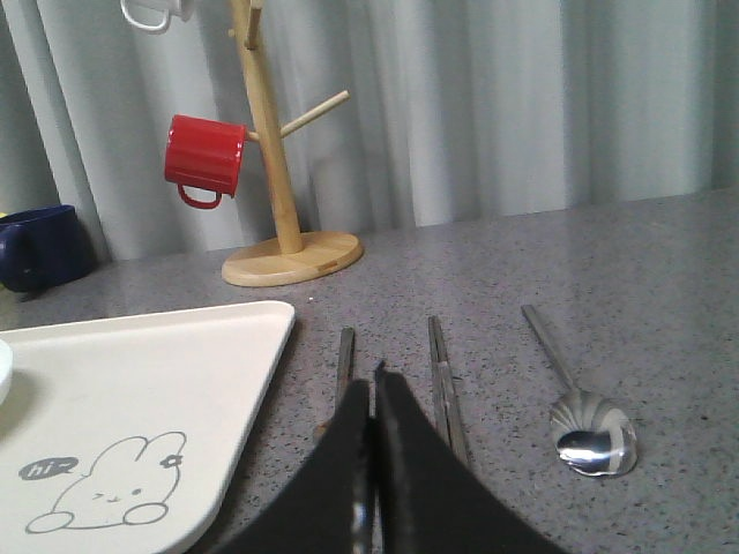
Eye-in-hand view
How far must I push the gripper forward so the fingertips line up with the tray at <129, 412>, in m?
0.201 m in the pointing direction.
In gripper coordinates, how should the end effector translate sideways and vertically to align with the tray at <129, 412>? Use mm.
Go 151 mm to the left and 140 mm down.
